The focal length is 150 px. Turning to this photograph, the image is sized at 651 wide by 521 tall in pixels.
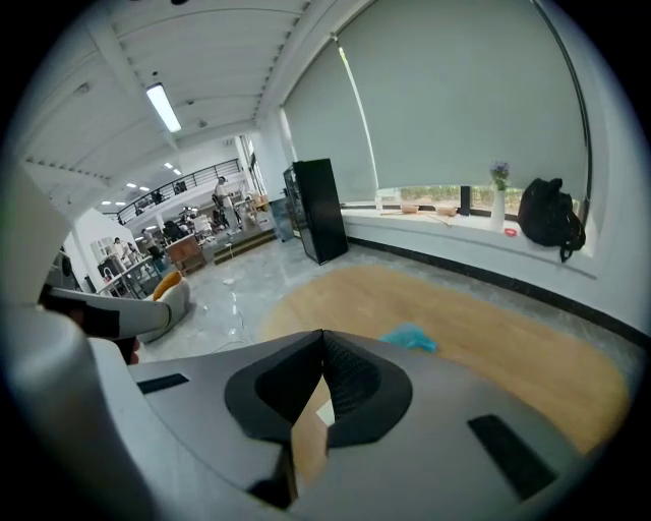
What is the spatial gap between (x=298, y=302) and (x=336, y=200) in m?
1.270

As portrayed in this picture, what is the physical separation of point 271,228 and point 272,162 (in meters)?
1.550

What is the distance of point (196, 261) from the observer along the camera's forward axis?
280.7 centimetres

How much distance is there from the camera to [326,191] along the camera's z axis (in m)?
1.419

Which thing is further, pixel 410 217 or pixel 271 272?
pixel 271 272

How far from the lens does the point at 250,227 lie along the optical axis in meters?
4.255

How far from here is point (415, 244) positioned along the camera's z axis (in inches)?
46.07

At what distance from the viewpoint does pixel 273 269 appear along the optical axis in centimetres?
184.6

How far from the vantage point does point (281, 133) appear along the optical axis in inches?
90.92

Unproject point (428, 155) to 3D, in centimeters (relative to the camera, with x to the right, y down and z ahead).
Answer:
(79.5, -77.7, 91.3)

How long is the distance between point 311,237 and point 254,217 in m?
3.780

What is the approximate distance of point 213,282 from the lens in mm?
1949

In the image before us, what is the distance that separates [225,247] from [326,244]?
255.9 cm

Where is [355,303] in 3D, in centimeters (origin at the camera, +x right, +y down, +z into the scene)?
(8.1, 12.7, 39.5)

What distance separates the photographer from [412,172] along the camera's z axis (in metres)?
1.095

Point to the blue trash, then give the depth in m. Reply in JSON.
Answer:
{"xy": [410, 338], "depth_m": 0.241}

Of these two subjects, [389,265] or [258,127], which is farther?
[258,127]

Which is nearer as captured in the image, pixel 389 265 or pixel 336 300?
pixel 336 300
